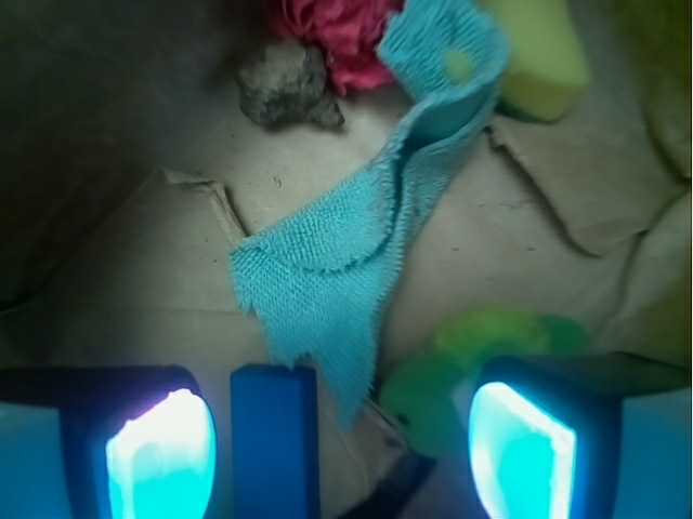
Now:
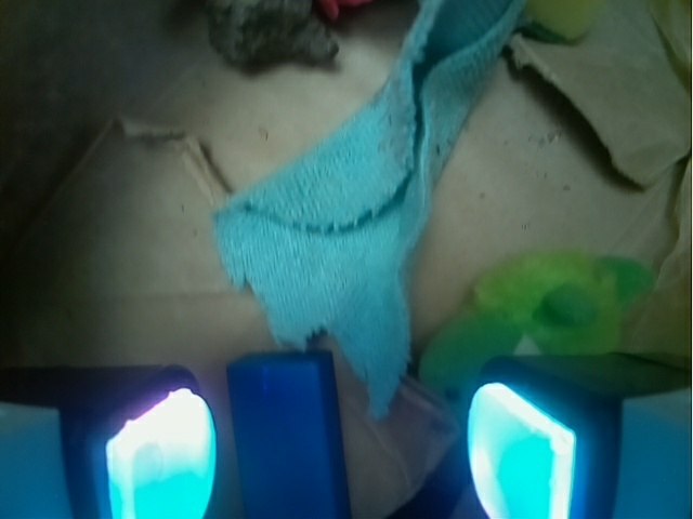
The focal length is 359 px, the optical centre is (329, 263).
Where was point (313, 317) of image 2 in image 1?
[301, 343]
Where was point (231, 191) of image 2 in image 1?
[246, 231]
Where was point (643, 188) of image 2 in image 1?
[598, 256]
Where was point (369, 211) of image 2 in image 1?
[355, 260]
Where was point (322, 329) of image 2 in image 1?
[307, 353]
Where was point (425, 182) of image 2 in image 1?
[398, 245]
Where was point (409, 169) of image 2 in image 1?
[388, 233]
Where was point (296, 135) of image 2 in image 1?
[304, 187]
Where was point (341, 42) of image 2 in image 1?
[348, 112]
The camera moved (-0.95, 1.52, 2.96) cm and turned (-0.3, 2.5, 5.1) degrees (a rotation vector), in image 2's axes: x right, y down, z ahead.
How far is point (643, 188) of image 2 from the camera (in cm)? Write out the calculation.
Match in image 1: (598, 256)
Lens distortion: too large to triangulate
Estimated depth ≈ 13.4 cm
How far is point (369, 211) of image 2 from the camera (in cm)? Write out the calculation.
Match in image 1: (355, 260)
Lens distortion: small
With the camera's turn undone = (355, 260) rotated by (0.3, -2.5, -5.1) degrees = (339, 257)
Shift in y = 257 − 211 = 46 px
Pixels from centre = 257 − 263 = -6 px
Depth = (focal length × move down − pixels from centre × move ahead) ÷ shift = (359 × 1.52 − (-6) × 2.96) ÷ 46 = (545.68 − (-17.76)) ÷ 46 = 563.44 ÷ 46 = 12.2 cm
